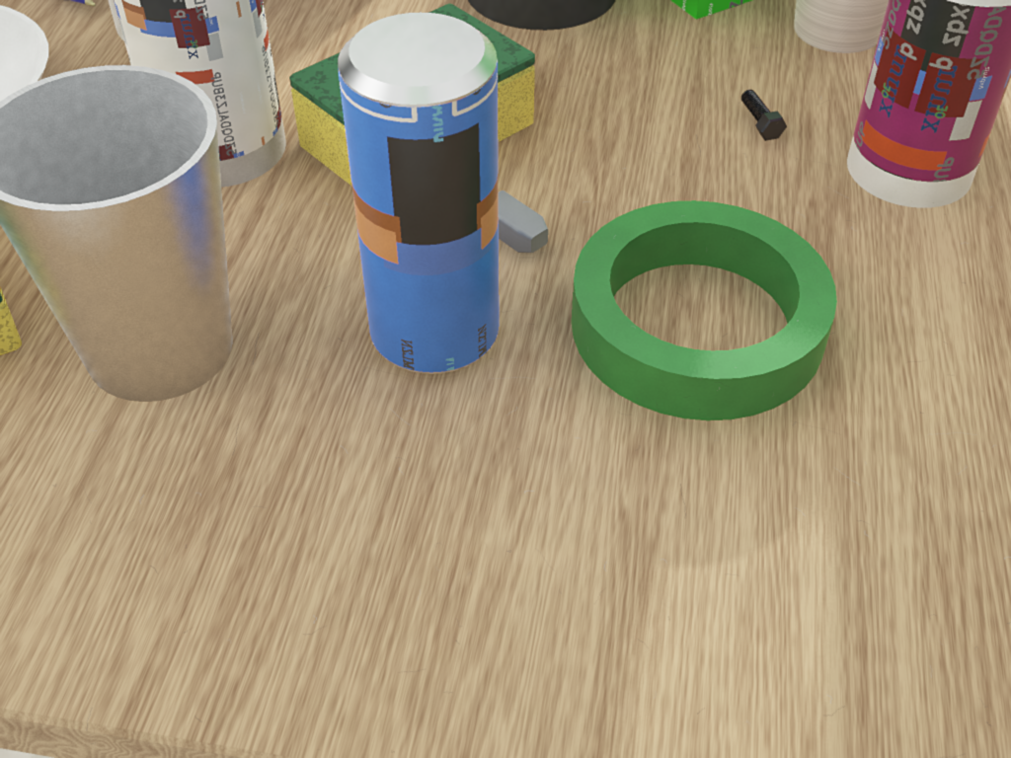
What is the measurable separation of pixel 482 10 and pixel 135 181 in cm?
26.9

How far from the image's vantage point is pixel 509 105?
56.3 cm

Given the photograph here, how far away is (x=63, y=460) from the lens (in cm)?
44.1

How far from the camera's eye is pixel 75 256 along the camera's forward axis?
39.1cm

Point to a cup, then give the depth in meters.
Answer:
[134, 247], 0.393 meters

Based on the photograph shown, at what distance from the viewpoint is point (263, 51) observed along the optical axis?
0.53 m

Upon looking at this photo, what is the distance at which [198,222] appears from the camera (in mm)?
409

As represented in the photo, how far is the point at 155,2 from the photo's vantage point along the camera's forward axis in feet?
1.58

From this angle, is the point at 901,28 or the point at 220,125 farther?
the point at 220,125

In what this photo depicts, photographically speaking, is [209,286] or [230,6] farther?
[230,6]

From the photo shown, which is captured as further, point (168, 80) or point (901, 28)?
point (901, 28)

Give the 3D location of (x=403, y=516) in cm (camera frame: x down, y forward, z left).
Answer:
(5.0, 42.3, 3.7)

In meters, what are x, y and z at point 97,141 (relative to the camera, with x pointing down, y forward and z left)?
(-0.090, 0.445, 0.155)

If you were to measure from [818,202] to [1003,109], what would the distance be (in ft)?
0.43

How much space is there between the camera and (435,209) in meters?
0.40

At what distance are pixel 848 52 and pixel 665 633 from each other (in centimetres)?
37.7

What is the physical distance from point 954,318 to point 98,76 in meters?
0.35

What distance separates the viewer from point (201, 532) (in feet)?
1.37
